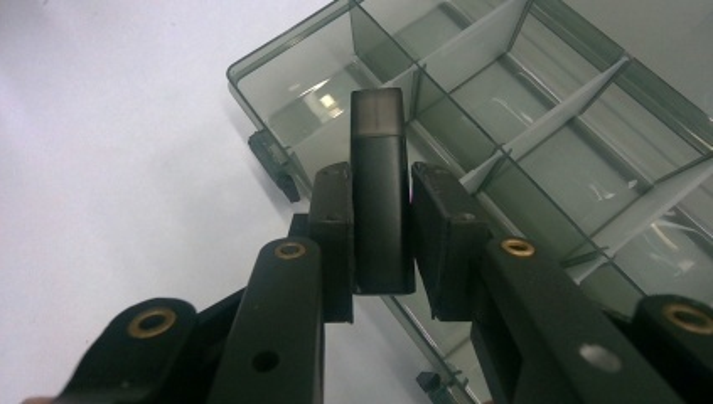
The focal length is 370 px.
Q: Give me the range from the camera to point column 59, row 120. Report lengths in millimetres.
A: 203
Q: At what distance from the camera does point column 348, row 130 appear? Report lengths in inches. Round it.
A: 6
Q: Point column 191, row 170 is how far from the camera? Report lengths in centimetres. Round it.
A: 19
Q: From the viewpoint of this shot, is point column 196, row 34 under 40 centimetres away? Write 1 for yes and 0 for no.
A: 1
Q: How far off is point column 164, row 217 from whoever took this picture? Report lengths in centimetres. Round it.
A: 18
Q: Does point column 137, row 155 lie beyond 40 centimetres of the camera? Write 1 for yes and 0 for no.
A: 0
